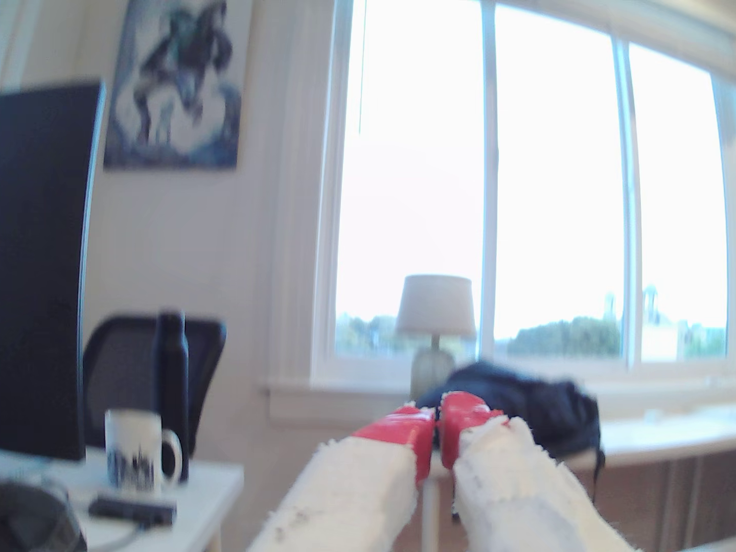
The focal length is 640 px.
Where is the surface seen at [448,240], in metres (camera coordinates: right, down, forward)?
(0.269, -0.118, 2.114)

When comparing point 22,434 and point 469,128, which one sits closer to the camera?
point 22,434

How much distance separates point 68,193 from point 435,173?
1580 millimetres

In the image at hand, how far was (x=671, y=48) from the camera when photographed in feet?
7.16

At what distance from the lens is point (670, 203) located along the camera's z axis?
2238mm

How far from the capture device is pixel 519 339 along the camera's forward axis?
212.6cm

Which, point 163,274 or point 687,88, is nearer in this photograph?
point 163,274

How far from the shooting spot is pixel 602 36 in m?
2.21

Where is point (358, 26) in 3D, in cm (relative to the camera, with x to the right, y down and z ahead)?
(-3.8, -88.8, 208.1)

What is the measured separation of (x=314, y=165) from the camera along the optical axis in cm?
199.6

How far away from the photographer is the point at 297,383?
1.97 metres

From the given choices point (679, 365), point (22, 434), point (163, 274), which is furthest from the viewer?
point (679, 365)

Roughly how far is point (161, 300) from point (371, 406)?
2.491 feet

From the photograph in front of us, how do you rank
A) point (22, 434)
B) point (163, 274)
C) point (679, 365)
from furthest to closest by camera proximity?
point (679, 365), point (163, 274), point (22, 434)

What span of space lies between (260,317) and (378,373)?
16.64 inches

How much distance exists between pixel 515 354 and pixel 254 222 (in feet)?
3.23

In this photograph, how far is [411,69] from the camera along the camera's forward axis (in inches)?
82.98

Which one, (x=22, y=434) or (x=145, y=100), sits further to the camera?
(x=145, y=100)

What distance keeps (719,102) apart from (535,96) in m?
0.91

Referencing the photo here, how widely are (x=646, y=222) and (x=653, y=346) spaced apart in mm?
480

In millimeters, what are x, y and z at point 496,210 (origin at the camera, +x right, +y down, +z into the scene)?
(438, -227, 2131)

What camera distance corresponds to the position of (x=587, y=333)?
7.089 feet

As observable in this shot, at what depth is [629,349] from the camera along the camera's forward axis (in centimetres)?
216.9
